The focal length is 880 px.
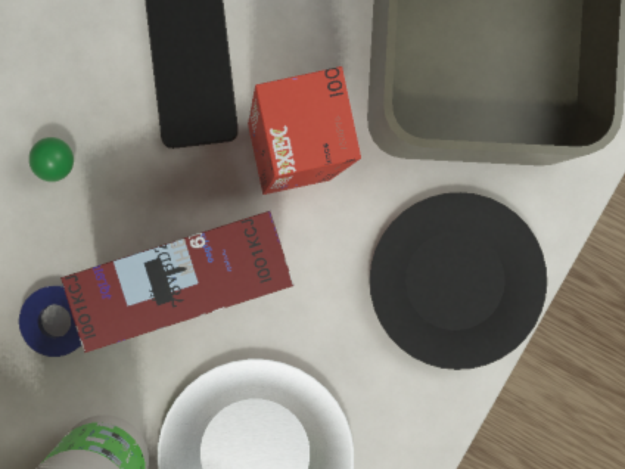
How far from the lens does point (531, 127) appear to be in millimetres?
881

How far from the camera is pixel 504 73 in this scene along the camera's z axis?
88.0cm

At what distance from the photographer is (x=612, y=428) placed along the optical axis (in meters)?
1.533

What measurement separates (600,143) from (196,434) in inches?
17.84

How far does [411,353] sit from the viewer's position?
2.792 ft

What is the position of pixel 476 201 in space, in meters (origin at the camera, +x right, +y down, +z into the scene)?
(0.155, -0.031, 0.862)

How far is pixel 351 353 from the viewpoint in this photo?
0.861 meters

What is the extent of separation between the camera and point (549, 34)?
0.885m

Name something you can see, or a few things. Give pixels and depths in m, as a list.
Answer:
- phone (192,64): 0.844 m
- ball (50,160): 0.794 m

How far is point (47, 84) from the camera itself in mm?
837

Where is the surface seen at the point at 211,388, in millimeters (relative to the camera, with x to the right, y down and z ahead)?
(-97, 148, 831)

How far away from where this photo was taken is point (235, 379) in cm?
83.5
